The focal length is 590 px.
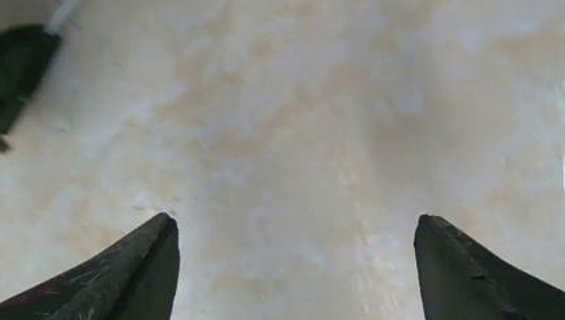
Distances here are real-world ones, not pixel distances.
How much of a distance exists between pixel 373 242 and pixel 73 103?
0.574 feet

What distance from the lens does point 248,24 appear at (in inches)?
11.19

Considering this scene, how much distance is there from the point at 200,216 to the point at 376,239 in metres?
0.090

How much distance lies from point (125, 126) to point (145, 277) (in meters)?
0.203

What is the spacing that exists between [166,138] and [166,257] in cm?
17.4

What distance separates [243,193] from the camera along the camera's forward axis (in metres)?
0.293

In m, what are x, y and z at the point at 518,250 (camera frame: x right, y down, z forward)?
(0.106, 0.041, 0.256)

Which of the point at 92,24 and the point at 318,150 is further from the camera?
the point at 92,24

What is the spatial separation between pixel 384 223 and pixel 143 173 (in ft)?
0.418

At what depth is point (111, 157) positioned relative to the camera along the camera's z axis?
0.315 meters

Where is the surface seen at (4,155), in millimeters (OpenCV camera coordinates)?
(-155, -2, 336)

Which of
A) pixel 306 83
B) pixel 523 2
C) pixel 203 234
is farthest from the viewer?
pixel 203 234

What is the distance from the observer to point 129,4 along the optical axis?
11.91 inches

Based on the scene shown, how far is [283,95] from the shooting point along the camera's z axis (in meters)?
0.282

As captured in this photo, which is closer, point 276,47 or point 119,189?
point 276,47

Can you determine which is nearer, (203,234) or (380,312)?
(380,312)

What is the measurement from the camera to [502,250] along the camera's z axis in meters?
0.259

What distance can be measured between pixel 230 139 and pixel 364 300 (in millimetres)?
102

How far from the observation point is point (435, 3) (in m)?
0.256

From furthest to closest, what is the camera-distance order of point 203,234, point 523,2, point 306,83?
point 203,234 → point 306,83 → point 523,2

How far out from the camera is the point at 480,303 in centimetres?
9.2

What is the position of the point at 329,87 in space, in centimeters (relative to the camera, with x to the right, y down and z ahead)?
(2.2, -3.5, 27.5)

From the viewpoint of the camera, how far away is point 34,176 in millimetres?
331
